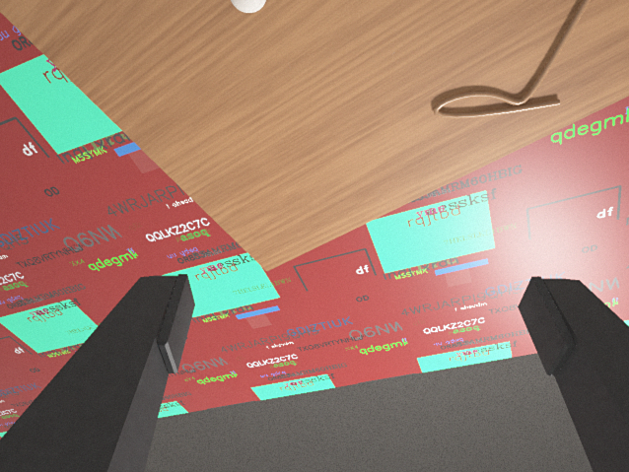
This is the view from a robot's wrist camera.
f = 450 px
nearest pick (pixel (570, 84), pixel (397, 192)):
Pixel (570, 84).
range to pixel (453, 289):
563mm.
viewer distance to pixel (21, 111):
427mm.
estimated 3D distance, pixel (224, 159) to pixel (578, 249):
404mm.
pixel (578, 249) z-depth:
515mm.
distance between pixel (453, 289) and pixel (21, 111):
502mm.
